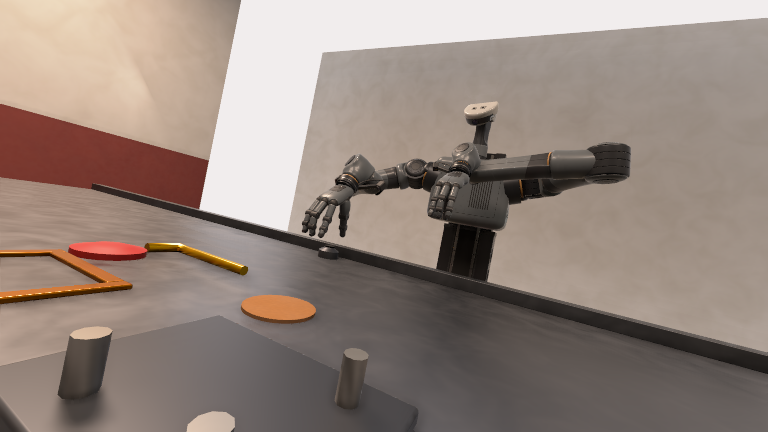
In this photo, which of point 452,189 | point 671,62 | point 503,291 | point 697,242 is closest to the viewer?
point 503,291

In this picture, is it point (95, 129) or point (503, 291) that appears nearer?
point (503, 291)

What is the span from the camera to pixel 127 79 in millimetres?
3533

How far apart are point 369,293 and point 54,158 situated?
170.87 inches

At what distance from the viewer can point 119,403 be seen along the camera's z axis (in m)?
0.150

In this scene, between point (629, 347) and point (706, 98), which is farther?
point (706, 98)

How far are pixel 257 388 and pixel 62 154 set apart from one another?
4511mm

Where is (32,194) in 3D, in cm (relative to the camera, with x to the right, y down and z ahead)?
(-105.7, -6.5, 89.3)

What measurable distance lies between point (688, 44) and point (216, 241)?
19.836 ft

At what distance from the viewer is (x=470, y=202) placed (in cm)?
107.2

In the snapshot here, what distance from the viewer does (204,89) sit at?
4345 millimetres

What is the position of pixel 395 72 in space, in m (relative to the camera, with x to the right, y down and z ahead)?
(0.224, -2.798, 5.791)

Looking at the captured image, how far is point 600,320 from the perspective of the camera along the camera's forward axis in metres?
0.576

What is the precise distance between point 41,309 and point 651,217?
5390mm

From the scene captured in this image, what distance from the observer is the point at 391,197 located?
5.588 metres

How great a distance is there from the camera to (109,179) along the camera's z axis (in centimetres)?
352.5

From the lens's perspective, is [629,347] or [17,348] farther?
[629,347]

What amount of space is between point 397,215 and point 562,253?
269.4cm

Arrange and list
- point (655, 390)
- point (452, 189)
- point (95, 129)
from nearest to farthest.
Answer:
point (655, 390) → point (452, 189) → point (95, 129)

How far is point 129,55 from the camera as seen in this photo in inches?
138.26

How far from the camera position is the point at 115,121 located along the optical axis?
349.9 cm

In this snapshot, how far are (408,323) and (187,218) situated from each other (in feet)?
3.200

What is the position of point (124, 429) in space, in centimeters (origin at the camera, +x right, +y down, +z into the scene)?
(-11.8, 9.7, 13.5)
